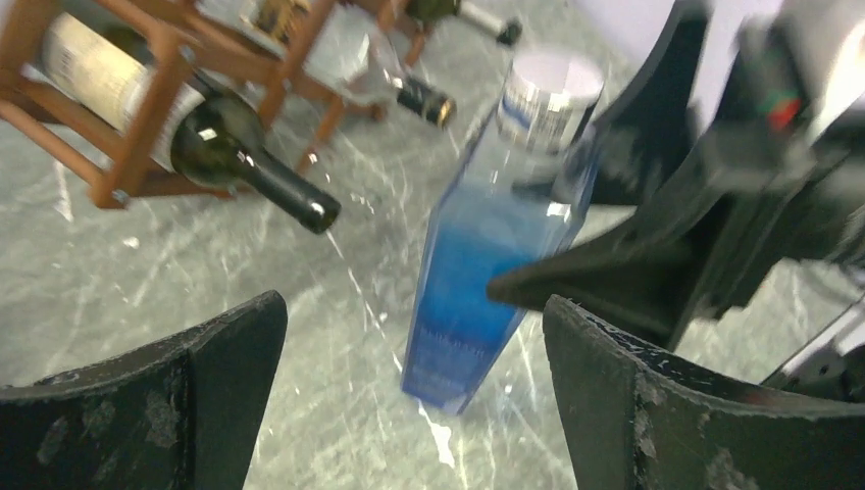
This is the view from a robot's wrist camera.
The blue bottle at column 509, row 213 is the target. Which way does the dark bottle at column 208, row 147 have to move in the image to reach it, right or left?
Right

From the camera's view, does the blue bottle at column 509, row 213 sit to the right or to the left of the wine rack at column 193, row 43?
Right

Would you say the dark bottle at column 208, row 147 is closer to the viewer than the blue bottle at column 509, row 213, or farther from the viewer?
Farther

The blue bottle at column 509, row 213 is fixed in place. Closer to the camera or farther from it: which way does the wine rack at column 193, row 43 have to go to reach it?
Closer

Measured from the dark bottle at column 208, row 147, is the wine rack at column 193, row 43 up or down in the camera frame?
Up

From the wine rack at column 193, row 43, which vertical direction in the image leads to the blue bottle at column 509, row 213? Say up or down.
Down

